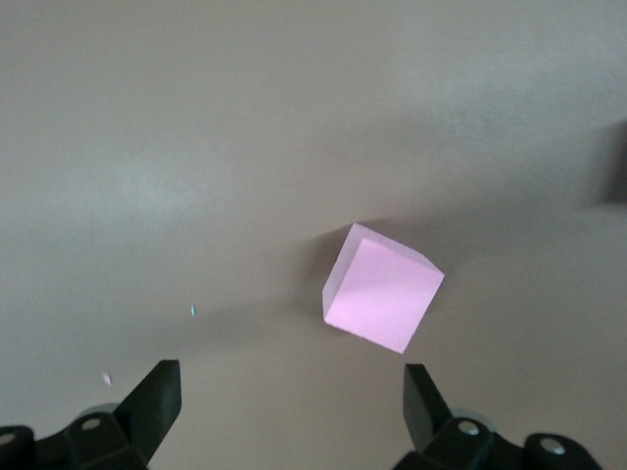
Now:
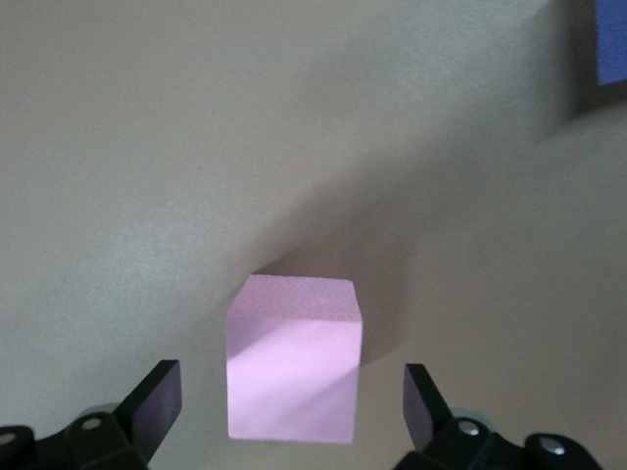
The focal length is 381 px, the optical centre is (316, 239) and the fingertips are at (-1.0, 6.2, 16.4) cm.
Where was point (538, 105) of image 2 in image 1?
[587, 183]
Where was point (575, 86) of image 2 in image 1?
[613, 181]
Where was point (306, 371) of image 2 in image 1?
[394, 294]
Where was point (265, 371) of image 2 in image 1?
[368, 285]
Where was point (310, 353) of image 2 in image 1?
[402, 283]
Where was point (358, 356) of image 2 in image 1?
[431, 297]
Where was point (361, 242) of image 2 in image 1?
[434, 233]
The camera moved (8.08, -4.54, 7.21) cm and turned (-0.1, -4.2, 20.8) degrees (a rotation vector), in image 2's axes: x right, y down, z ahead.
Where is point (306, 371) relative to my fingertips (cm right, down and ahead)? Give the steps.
In image 1: (394, 294)
Lens distortion: small
Corrected for the turn = (394, 294) rotated by (0.1, 4.2, -20.8) degrees = (438, 257)
Shift in x = 438 - 306 = 132 px
Pixels from centre = 438 - 316 = 122 px
Depth = (focal length · move right - pixels from centre · move ahead) / shift = (381 · 8.08 - 122 · 7.21) / 132 = (3078.48 - 879.62) / 132 = 2198.86 / 132 = 16.7 cm
Right of the camera = (x - centre x) · depth / focal length = (306 - 316) · 16.7 / 381 = -0.4 cm
Down from the camera = (y - centre y) · depth / focal length = (371 - 239) · 16.7 / 381 = 5.8 cm
From the fingertips = (right, down, depth) - fingertips = (-0.4, 5.8, 16.7) - (-1.0, 6.2, 16.4) = (0.6, -0.4, 0.3) cm
Between the fingers? yes
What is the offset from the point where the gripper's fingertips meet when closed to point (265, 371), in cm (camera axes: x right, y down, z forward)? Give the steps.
In image 1: (368, 285)
Lens distortion: small
Corrected for the turn = (368, 285) rotated by (0.1, 4.2, -20.8) degrees = (409, 258)
Shift in x = 409 - 265 = 144 px
Pixels from centre = 409 - 316 = 93 px
Depth = (focal length · move right - pixels from centre · move ahead) / shift = (381 · 8.08 - 93 · 7.21) / 144 = (3078.48 - 670.53) / 144 = 2407.95 / 144 = 16.7 cm
Right of the camera = (x - centre x) · depth / focal length = (265 - 316) · 16.7 / 381 = -2.2 cm
Down from the camera = (y - centre y) · depth / focal length = (371 - 239) · 16.7 / 381 = 5.8 cm
From the fingertips = (right, down, depth) - fingertips = (-2.2, 5.8, 16.7) - (-1.0, 6.2, 16.4) = (-1.2, -0.4, 0.3) cm
Between the fingers? yes
